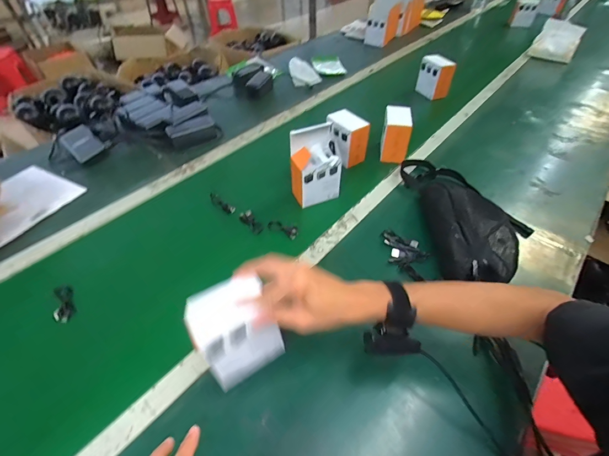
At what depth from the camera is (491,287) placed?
1.344 ft

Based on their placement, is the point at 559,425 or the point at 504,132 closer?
the point at 559,425

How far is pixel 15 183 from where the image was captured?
783mm

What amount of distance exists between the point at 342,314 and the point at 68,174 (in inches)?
33.06

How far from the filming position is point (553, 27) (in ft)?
4.228

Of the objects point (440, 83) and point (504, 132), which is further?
point (440, 83)

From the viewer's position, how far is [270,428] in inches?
17.09

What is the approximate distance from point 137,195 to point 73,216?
14.9cm

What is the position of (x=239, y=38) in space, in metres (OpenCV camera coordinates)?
(-0.484, -1.403, 2.348)

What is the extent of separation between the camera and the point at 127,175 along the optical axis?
0.831 metres

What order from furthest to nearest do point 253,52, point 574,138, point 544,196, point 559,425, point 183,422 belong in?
point 253,52 > point 574,138 > point 544,196 > point 559,425 > point 183,422

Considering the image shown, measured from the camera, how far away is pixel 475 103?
1.161 m

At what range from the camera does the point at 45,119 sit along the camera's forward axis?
5.040ft

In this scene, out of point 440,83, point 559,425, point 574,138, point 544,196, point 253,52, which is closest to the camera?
point 559,425

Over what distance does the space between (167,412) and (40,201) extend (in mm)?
616

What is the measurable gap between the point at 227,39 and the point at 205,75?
551mm

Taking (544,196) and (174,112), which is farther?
(174,112)

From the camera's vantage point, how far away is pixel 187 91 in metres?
1.063

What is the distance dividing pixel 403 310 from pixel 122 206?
2.240 feet

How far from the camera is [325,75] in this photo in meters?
1.289

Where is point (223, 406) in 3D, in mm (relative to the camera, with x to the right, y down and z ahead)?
(-114, 252, 448)

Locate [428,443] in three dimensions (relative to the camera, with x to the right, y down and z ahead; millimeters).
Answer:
(163, 284, 419)

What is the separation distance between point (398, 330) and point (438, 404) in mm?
180
